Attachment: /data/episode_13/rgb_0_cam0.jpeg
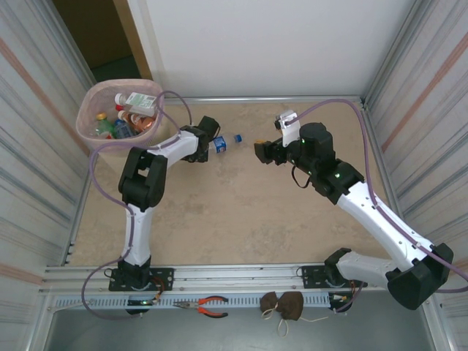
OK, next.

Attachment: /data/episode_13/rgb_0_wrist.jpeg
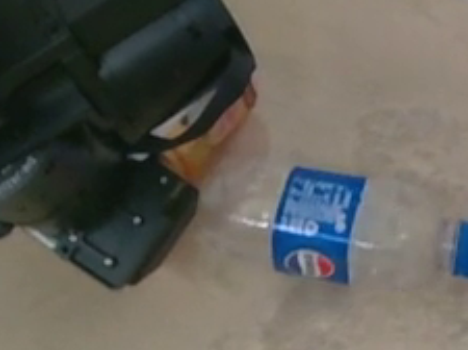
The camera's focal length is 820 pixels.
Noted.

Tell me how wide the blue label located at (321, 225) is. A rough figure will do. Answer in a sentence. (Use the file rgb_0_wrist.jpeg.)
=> The blue label located at (321, 225) measures 42 millimetres across.
